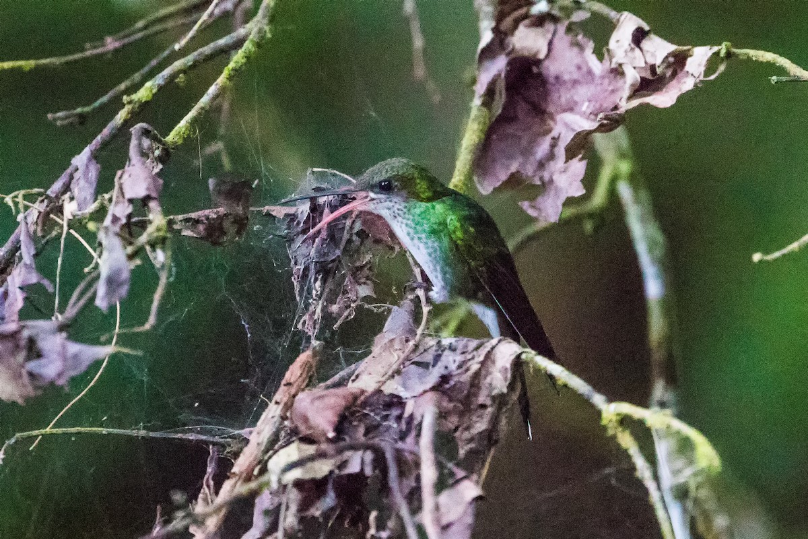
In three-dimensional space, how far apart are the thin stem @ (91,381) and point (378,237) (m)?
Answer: My estimate is 0.103 meters.
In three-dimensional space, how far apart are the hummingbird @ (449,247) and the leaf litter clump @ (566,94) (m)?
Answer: My estimate is 0.069 meters.
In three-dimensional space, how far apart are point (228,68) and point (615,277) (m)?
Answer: My estimate is 0.149 meters.
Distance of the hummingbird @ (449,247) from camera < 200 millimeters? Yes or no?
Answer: No.
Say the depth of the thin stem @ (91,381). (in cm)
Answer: Close to 26.3 centimeters.
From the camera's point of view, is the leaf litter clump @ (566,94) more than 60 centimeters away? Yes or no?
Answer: No.
